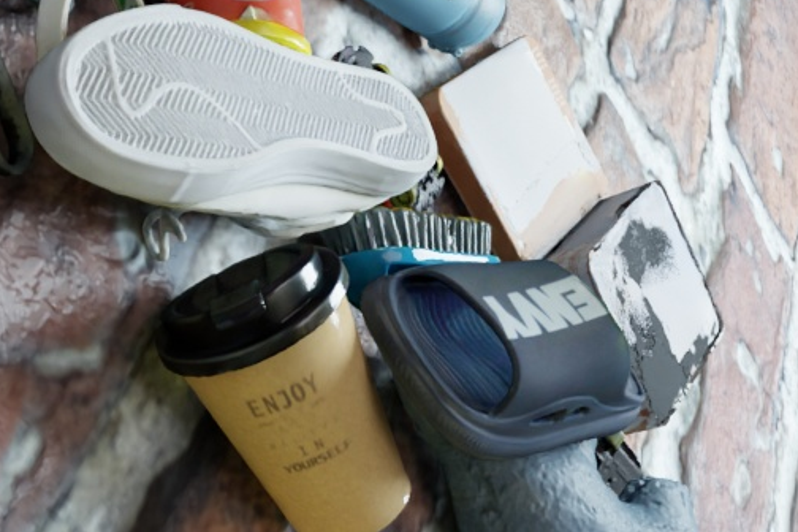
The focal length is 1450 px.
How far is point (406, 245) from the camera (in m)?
0.79
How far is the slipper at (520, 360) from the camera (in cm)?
76.7
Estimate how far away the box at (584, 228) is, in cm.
99.3
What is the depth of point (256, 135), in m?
0.63
